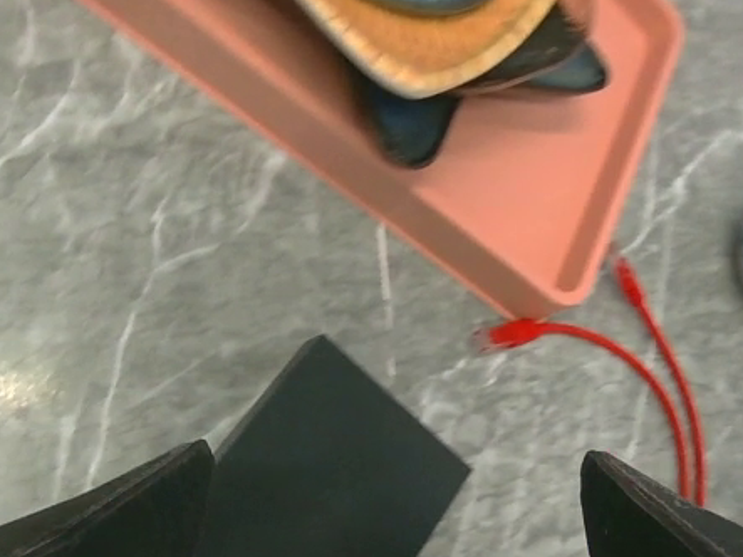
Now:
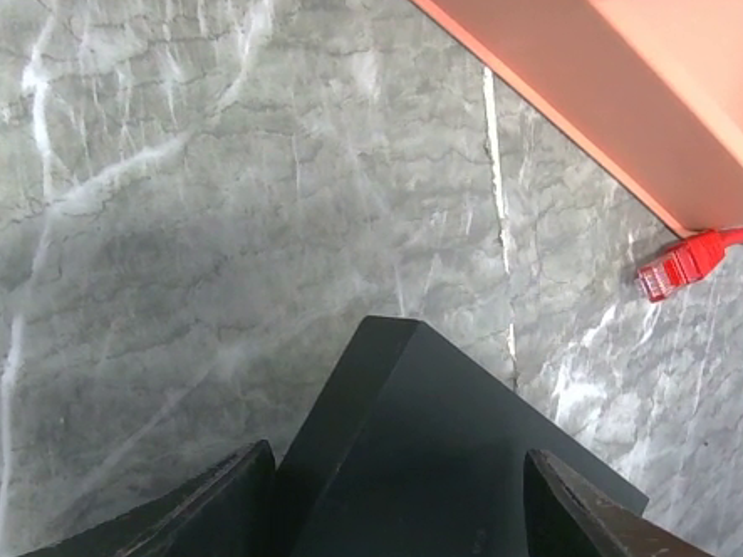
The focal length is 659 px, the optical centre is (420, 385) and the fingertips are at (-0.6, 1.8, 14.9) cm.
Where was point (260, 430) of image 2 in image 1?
[239, 386]
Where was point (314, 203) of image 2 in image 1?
[278, 280]
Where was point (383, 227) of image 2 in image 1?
[315, 296]
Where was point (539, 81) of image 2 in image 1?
[408, 231]
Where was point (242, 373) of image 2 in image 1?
[232, 356]
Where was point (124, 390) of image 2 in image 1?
[174, 353]
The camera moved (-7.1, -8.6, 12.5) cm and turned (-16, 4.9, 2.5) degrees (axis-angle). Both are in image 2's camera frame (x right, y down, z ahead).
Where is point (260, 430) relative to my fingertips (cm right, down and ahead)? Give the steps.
In image 1: (239, 386)
Lens distortion: small
Corrected for the turn = (239, 386) rotated by (16, -4.9, -2.5) degrees = (164, 204)
Parallax in y = 204 − 430 = -226 px
Pixels from centre = 204 − 385 = -181 px
Depth = (focal length × move down − pixels from centre × move ahead) ÷ parallax = (659 × (-8.6) − (-181) × 12.5) ÷ (-226) = (-5667.4 − (-2262.5)) ÷ (-226) = -3404.9 ÷ (-226) = 15.1 cm
Right of the camera = (x − centre x) × depth ÷ focal length = (260 − 420) × 15.1 ÷ 659 = -3.7 cm
Down from the camera = (y − centre y) × depth ÷ focal length = (430 − 385) × 15.1 ÷ 659 = 1.0 cm
From the fingertips = (right, down, depth) − fingertips = (-3.7, 1.0, 15.1) − (-0.6, 1.8, 14.9) = (-3.1, -0.8, 0.2) cm
If I closed now, would that point be between the fingertips? maybe
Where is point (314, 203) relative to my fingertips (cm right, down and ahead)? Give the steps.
In image 1: (278, 280)
Lens distortion: small
Corrected for the turn = (278, 280) rotated by (16, -4.9, -2.5) degrees = (192, 80)
Parallax in y = 80 − 203 = -123 px
Pixels from centre = 80 − 385 = -305 px
Depth = (focal length × move down − pixels from centre × move ahead) ÷ parallax = (659 × (-8.6) − (-305) × 12.5) ÷ (-123) = (-5667.4 − (-3812.5)) ÷ (-123) = -1854.9 ÷ (-123) = 15.1 cm
Right of the camera = (x − centre x) × depth ÷ focal length = (314 − 420) × 15.1 ÷ 659 = -2.4 cm
Down from the camera = (y − centre y) × depth ÷ focal length = (203 − 385) × 15.1 ÷ 659 = -4.2 cm
From the fingertips = (right, down, depth) − fingertips = (-2.4, -4.2, 15.1) − (-0.6, 1.8, 14.9) = (-1.8, -6.0, 0.2) cm
If I closed now, would that point be between the fingertips? no
